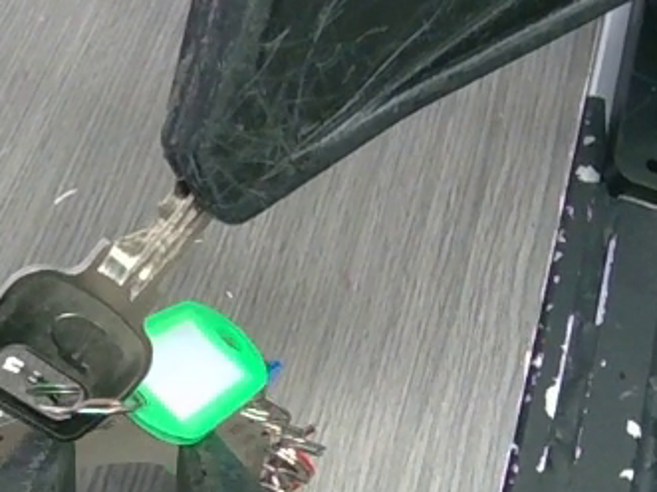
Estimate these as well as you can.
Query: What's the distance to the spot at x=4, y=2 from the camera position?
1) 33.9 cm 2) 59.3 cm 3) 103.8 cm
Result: 1)
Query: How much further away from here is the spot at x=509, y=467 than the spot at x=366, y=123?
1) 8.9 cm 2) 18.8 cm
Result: 2)
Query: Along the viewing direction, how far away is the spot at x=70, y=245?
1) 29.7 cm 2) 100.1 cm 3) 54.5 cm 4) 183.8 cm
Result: 1)
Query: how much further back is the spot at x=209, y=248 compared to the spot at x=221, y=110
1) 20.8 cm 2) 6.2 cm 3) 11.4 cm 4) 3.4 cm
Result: 1)
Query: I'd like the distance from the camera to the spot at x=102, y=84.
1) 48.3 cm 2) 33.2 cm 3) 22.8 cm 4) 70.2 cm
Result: 2)
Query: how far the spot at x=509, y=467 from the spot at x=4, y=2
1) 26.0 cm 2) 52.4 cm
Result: 1)
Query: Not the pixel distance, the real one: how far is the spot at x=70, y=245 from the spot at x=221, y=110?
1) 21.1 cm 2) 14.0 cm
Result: 1)
